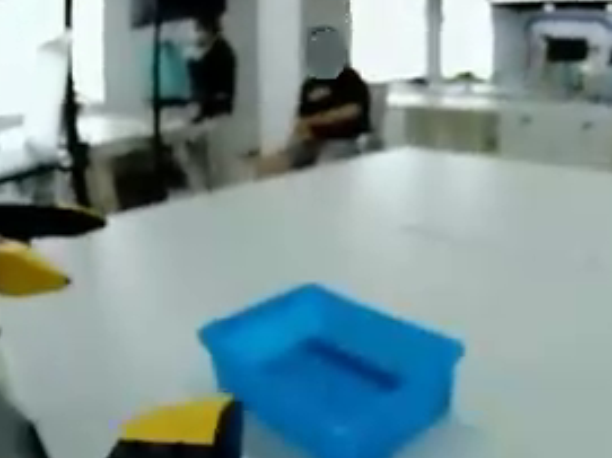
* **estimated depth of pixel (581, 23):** 413.2 centimetres
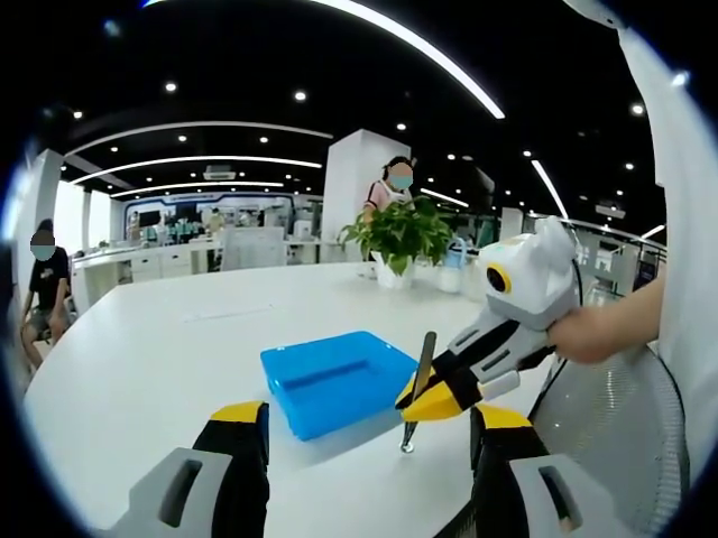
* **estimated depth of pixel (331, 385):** 30.5 centimetres
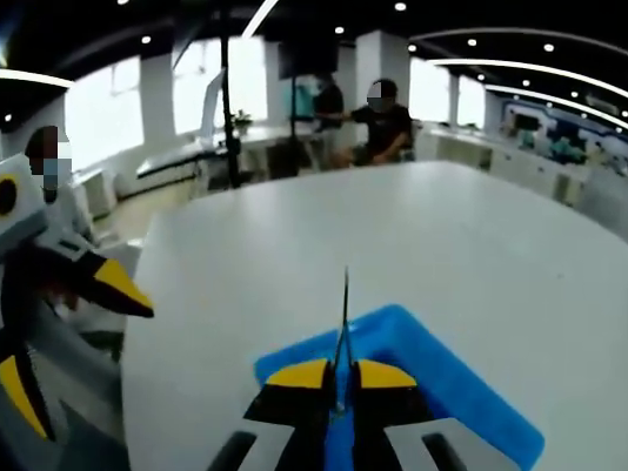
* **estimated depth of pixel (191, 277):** 31.9 centimetres
